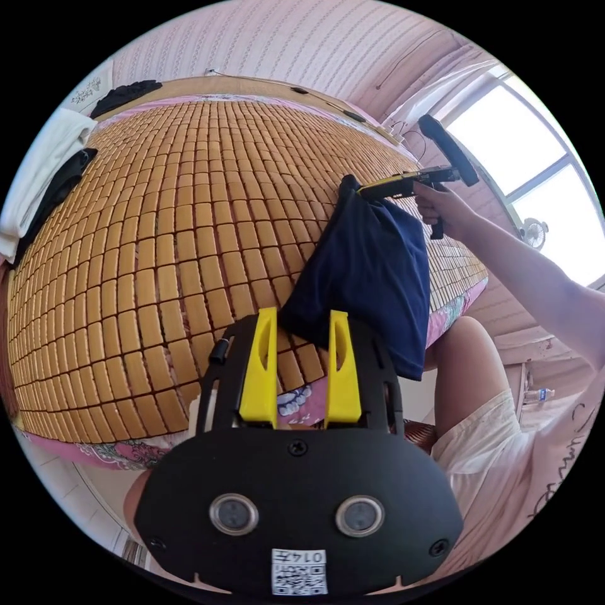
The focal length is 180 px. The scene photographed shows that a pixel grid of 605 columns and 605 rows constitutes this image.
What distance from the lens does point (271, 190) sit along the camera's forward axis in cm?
23.9

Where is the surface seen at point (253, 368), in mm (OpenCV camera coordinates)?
(-24, 27, 78)

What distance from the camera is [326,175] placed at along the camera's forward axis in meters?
0.31

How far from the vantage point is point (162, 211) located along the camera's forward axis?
0.536ft

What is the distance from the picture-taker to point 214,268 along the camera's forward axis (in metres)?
0.18

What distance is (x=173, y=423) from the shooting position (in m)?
0.12

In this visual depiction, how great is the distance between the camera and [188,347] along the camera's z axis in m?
0.15

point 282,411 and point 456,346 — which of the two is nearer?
point 282,411

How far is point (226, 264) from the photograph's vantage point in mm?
186

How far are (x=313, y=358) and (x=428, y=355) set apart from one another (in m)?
0.46

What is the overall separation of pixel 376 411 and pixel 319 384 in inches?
5.50

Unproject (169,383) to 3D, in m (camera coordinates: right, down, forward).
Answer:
(-0.125, 0.069, 0.130)

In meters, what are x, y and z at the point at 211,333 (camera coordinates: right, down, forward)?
(-0.091, 0.023, 0.160)

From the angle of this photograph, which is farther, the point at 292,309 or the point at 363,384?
the point at 292,309

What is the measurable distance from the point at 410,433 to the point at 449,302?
0.35 meters

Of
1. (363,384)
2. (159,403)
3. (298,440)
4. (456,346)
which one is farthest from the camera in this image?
(456,346)

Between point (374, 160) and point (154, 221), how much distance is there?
2.234 ft

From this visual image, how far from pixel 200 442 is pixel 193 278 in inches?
6.61

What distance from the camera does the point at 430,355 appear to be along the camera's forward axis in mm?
452

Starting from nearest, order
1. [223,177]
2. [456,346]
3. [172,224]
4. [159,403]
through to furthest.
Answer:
[159,403]
[172,224]
[223,177]
[456,346]

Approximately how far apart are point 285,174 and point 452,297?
0.51 meters

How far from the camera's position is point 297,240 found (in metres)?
0.23

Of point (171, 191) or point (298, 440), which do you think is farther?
point (171, 191)
